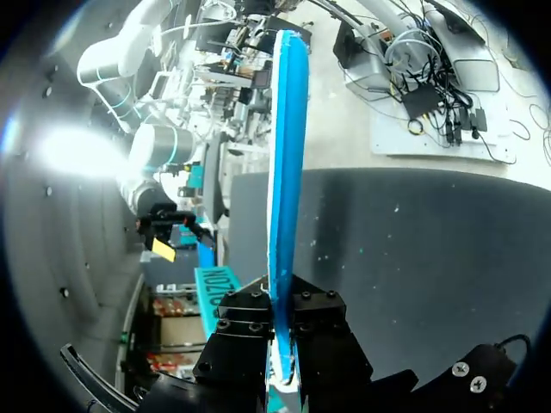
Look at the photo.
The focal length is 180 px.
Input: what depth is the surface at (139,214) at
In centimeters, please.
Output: The depth is 30cm.
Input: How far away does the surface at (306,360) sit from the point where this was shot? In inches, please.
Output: It's 2in away.
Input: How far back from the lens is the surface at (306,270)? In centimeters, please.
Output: Its depth is about 28cm.
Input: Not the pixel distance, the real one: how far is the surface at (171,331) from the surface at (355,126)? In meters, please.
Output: I'd say 4.76m.
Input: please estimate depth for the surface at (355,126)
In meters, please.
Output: I'd say 1.02m.
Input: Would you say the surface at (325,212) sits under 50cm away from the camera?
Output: Yes.
